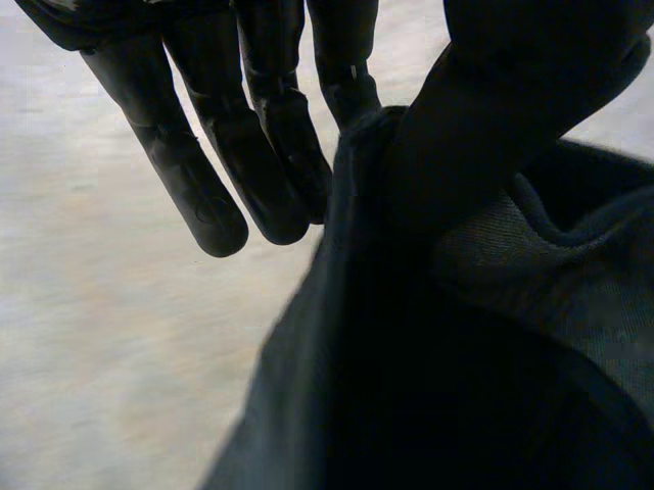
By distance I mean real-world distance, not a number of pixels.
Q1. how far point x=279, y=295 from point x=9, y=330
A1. ~36.7 cm

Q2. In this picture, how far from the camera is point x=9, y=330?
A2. About 53.6 cm.

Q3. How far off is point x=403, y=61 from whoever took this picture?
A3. 62.5 cm or so.

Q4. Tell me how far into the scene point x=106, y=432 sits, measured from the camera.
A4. 50.4 cm, roughly.

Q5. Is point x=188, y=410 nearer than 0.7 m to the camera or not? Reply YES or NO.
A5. YES

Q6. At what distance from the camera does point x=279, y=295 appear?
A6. 54.1 cm, roughly.

